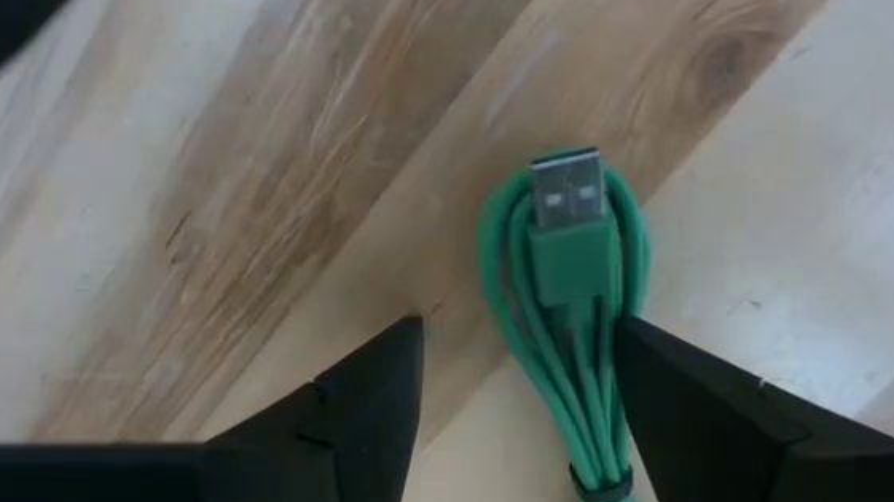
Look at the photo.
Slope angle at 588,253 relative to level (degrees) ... 5
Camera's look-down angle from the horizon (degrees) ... 70
